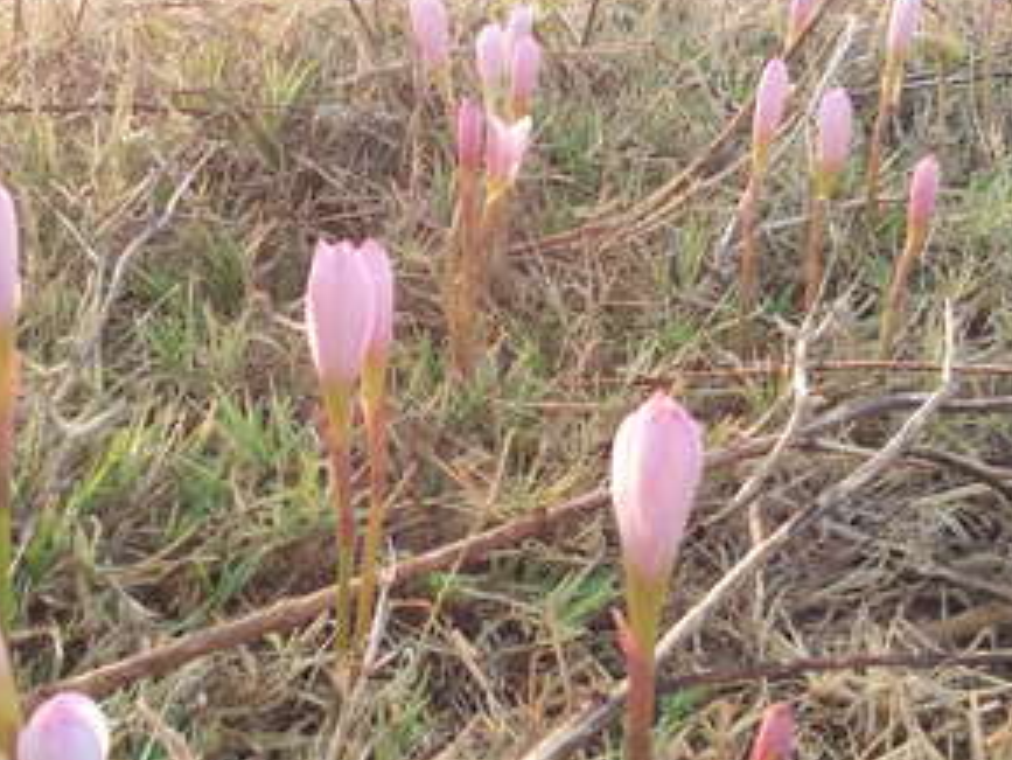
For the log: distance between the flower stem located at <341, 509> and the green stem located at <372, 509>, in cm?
Roughly 2.4 centimeters.
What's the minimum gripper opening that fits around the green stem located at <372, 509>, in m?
Close to 0.004 meters.
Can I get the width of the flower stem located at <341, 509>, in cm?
I'd say 0.4 centimeters.
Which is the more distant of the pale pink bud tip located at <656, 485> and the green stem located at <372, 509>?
The green stem is farther.
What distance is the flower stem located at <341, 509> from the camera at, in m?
I'd estimate 0.520 meters.
